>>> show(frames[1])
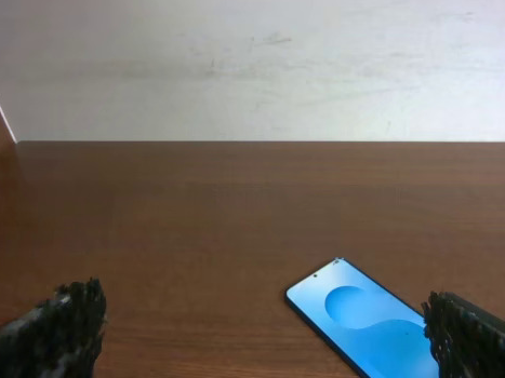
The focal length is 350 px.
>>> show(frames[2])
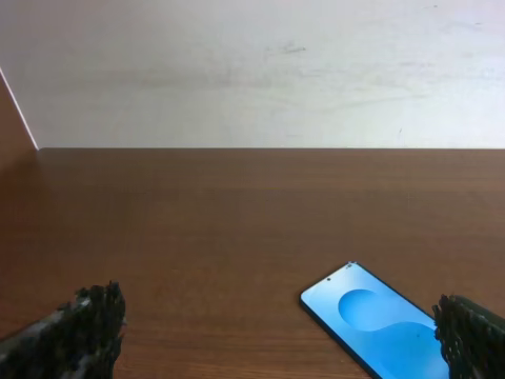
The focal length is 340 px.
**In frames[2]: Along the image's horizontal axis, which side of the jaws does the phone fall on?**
right

